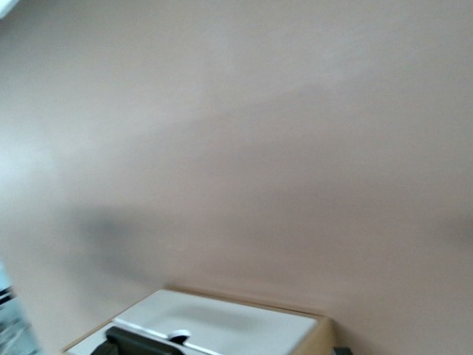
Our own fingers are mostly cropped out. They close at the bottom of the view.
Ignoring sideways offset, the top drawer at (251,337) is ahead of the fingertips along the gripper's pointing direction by 270mm.
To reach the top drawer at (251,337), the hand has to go right.
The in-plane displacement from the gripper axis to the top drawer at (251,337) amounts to 12mm right and 114mm down.
